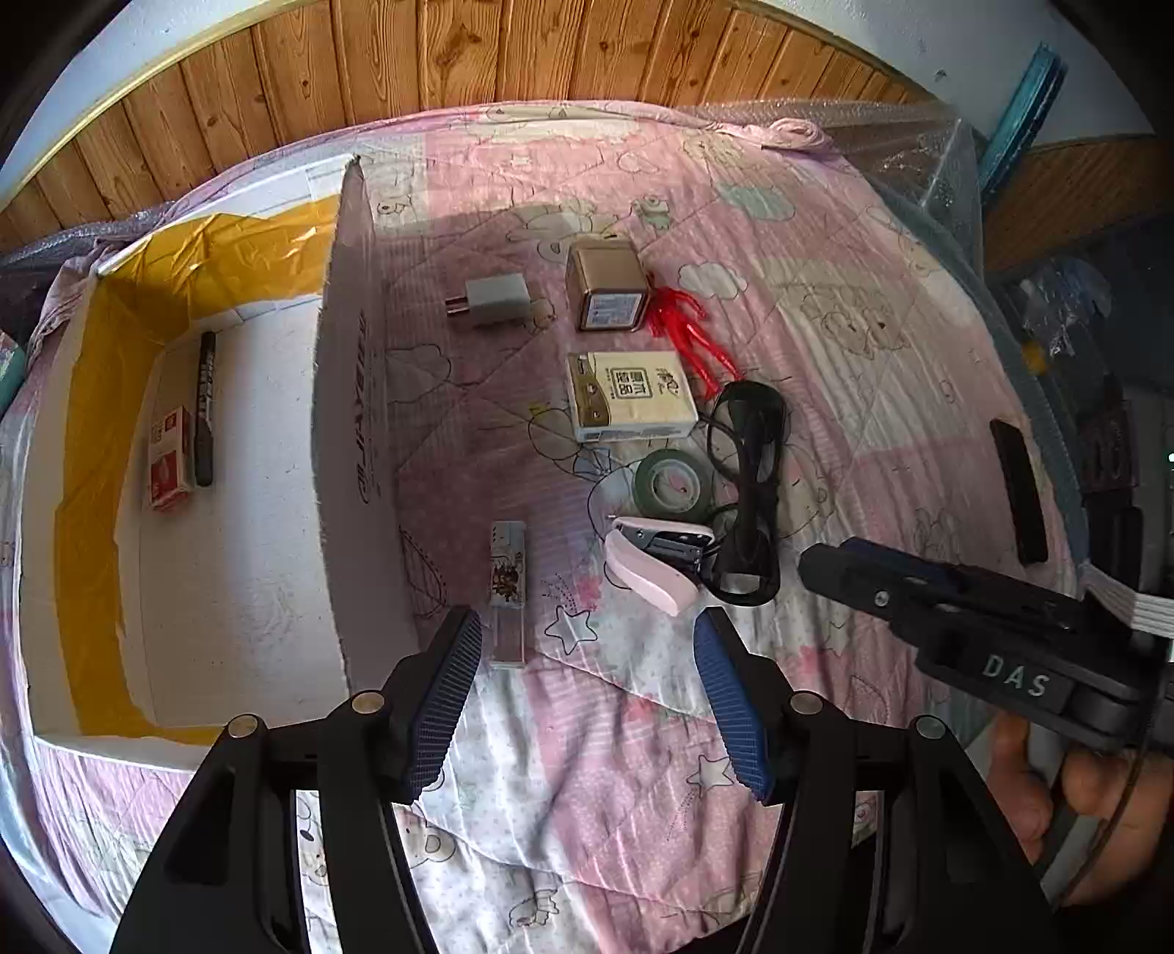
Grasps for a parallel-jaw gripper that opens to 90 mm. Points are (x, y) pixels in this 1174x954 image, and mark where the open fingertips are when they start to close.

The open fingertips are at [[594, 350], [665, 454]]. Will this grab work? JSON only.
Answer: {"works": true}

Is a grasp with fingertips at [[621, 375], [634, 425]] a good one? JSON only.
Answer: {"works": false, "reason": "too_narrow"}

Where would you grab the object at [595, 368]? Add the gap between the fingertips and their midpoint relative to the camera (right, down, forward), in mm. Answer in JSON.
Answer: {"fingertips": [[604, 349], [655, 456]], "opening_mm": 82, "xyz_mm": [27, -62, 281]}

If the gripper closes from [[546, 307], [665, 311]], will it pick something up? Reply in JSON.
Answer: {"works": true}

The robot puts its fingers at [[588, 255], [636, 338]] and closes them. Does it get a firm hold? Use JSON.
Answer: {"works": true}

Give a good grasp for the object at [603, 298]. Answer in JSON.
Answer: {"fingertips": [[544, 306], [654, 283]]}

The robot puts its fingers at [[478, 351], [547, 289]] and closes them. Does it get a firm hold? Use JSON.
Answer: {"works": false, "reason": "slips"}

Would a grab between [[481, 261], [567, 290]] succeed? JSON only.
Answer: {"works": false, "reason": "misses"}

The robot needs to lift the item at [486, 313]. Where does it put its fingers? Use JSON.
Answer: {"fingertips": [[456, 335], [530, 278]]}

